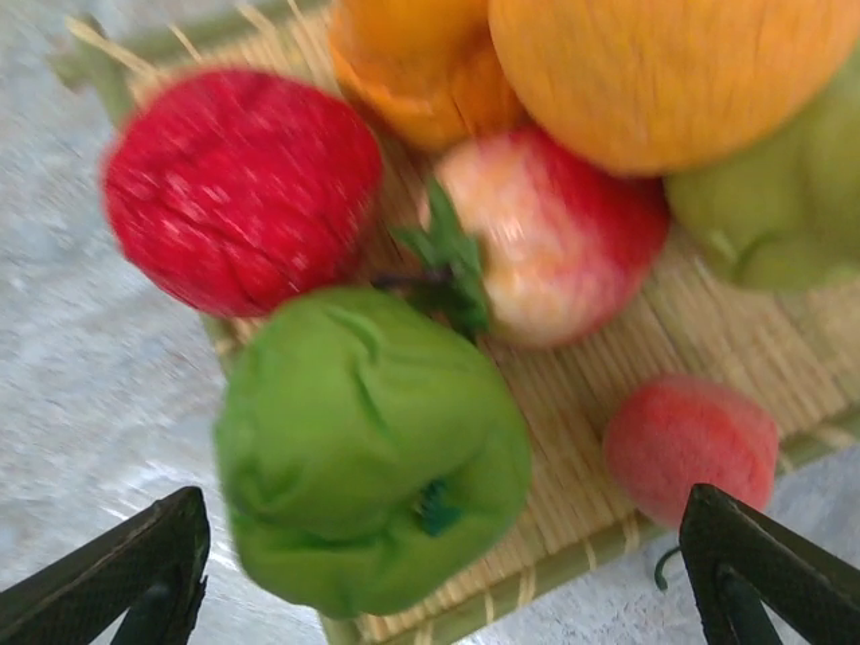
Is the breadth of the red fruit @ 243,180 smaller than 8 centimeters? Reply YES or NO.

YES

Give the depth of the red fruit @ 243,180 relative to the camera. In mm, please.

Depth: 113 millimeters.

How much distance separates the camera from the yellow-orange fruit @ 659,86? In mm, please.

Somewhere near 89 millimeters.

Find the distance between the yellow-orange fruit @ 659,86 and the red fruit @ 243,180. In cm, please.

8.3 centimeters or so.

